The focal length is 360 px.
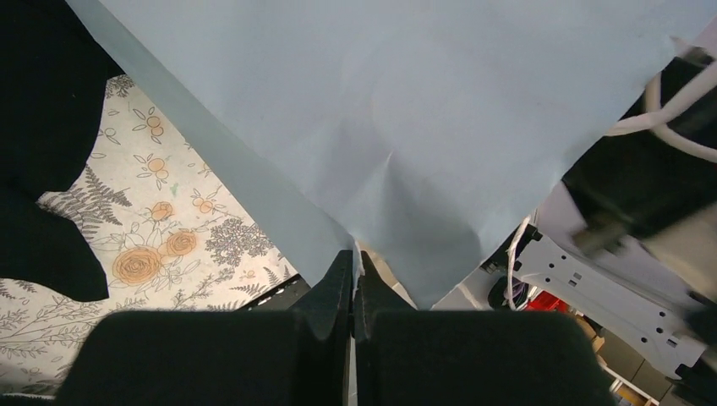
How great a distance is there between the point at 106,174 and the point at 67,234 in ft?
0.17

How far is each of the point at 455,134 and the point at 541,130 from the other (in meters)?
0.03

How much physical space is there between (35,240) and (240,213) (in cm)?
16.2

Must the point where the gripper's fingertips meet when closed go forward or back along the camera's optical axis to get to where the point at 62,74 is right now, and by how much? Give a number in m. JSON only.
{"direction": "forward", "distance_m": 0.071}

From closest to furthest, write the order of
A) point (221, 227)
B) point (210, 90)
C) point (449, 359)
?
point (449, 359), point (210, 90), point (221, 227)

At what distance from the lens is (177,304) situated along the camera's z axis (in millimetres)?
375

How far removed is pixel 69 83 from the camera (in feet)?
0.73

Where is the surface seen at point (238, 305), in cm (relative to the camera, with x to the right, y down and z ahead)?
(-14.3, 11.6, 42.4)

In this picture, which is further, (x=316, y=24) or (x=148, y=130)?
(x=148, y=130)

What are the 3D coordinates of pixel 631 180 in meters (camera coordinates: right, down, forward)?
(0.095, -0.009, 0.126)

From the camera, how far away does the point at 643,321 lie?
1.334ft

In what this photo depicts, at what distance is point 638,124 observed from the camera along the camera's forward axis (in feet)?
0.40

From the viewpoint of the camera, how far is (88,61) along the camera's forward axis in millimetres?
231

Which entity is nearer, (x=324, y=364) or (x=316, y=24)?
(x=324, y=364)

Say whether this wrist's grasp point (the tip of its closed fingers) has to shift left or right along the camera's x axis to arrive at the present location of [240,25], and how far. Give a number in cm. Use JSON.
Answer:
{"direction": "left", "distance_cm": 4.5}

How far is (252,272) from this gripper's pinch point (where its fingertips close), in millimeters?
299

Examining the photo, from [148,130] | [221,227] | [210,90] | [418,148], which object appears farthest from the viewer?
[221,227]

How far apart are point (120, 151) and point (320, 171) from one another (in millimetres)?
239

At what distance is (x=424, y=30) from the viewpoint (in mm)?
126

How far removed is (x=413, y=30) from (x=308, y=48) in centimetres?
3.9

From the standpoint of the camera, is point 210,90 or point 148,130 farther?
point 148,130

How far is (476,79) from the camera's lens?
0.12m

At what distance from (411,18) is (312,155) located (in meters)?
0.06

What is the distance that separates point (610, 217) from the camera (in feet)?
0.44

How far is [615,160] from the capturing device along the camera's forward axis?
0.13 metres

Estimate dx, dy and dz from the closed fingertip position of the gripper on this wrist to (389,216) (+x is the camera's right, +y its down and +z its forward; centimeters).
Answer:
(1.2, -1.6, -2.6)

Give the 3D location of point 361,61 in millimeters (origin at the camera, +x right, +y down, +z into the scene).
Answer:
(0, -51, 128)
